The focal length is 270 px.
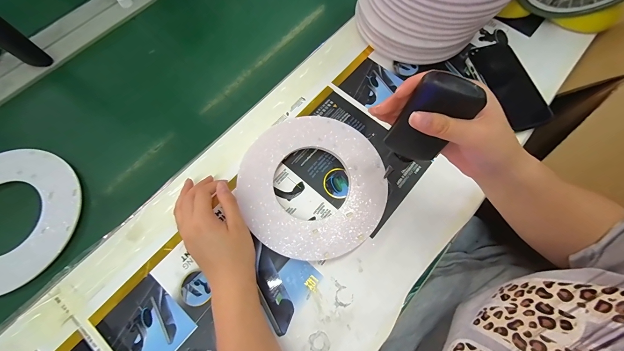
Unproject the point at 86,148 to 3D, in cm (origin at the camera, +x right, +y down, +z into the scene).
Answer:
(-34.5, -4.2, 41.2)

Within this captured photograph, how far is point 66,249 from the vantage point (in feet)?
1.159

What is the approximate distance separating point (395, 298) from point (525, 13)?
50.7cm

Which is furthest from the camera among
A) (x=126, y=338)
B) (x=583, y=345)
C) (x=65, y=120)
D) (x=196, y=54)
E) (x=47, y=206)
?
(x=196, y=54)

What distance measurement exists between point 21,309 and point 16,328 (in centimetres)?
2.1

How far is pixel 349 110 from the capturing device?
16.33 inches

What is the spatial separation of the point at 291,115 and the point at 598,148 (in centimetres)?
51.9

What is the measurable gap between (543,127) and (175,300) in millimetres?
560

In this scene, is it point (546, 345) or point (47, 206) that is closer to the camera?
point (546, 345)

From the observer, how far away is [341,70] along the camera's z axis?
43.7cm

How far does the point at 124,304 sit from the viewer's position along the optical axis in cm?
32.4

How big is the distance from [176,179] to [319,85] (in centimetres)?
25.7

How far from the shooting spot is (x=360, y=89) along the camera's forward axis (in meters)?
0.426

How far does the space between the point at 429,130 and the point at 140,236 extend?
0.365 m

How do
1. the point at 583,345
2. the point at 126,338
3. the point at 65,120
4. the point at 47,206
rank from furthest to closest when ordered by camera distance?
the point at 65,120
the point at 47,206
the point at 126,338
the point at 583,345

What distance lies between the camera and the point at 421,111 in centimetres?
23.2

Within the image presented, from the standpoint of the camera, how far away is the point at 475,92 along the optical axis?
21.8 centimetres

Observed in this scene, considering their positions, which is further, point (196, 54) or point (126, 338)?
point (196, 54)

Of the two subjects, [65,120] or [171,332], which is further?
[65,120]

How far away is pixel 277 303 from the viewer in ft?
1.065

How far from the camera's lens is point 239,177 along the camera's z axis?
35.8 centimetres

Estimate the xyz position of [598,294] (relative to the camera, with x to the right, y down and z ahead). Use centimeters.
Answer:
(22.9, 9.5, 21.4)

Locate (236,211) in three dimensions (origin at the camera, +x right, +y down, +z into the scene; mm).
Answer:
(-87, 42, 312)
